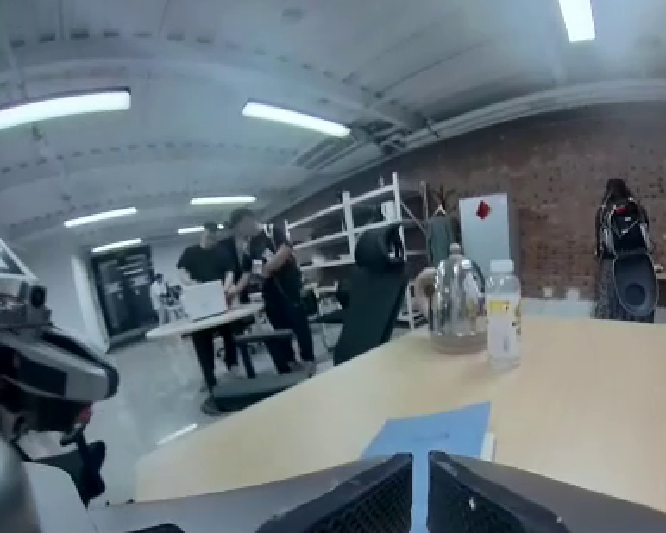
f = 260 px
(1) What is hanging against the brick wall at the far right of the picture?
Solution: It looks like a black bag or backpack, with a rounded black piece hanging at its lower part.
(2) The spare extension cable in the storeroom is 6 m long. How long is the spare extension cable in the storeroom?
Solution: 6 m
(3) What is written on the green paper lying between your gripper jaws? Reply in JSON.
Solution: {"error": "The paper at the gripper jaws is blue, not green, and no writing can be made out on it."}
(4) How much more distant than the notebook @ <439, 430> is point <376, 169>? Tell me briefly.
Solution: Depth difference is 12.6 feet.
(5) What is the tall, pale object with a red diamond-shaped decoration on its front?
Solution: A cabinet or fridge
